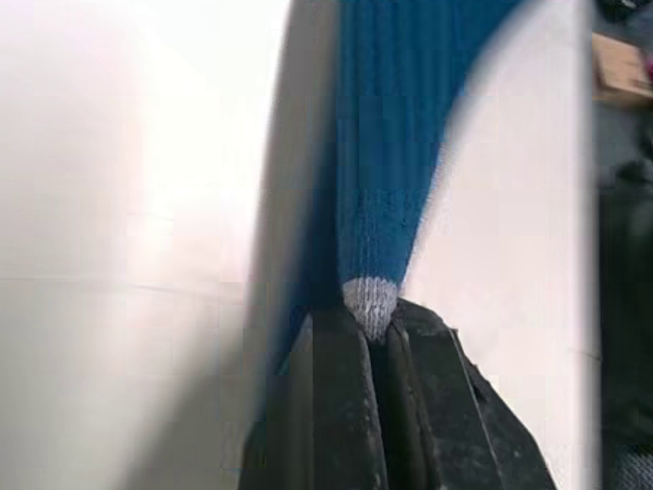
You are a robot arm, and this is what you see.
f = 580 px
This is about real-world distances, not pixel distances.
The vector from pixel (490, 236) to pixel (278, 138) has a length of 6.1 cm.
Of the two, pixel (490, 236) and pixel (0, 173), the farther is pixel (490, 236).
The real-world distance between pixel (359, 181) and pixel (149, 119) is approximately 4.2 cm.
Pixel (170, 406) appears at a camera distance of 9.3 cm.
